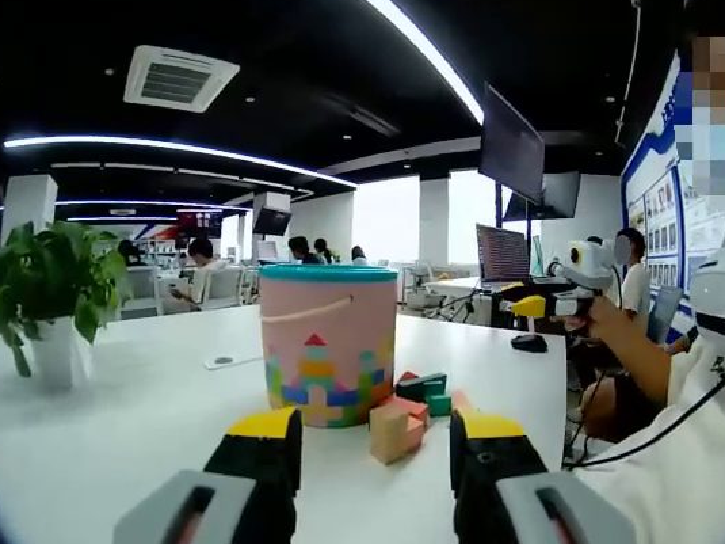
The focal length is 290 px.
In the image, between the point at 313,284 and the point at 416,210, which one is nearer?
the point at 313,284

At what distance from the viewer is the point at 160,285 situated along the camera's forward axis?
95.66 inches

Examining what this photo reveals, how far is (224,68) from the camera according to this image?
1685mm

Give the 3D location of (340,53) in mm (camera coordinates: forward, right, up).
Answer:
(2171, -222, 2132)

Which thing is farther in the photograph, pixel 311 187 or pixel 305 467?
pixel 311 187

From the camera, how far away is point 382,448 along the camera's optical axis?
10.10 inches

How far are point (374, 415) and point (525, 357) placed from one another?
0.482 meters

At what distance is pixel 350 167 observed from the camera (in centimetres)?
520.1

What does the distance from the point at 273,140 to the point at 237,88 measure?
155.3 centimetres

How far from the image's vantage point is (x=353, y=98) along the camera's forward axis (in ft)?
9.994

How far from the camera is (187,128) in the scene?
123.58 inches

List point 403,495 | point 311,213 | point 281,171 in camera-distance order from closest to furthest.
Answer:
point 403,495 → point 281,171 → point 311,213

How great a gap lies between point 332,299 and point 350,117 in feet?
12.707

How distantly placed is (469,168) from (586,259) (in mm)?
4779

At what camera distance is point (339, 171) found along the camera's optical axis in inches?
215.19

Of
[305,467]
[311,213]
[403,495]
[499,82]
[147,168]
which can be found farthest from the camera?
[311,213]

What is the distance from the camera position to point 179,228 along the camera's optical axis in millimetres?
2980

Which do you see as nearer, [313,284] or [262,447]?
[262,447]

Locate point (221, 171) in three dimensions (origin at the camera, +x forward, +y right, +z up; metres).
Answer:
(4.994, -2.836, 2.050)

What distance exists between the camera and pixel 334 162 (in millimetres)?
4960

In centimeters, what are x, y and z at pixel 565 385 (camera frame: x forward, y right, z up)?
(39.7, 37.7, -20.5)

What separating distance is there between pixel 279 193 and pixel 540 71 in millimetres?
5710

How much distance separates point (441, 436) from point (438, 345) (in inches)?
15.81
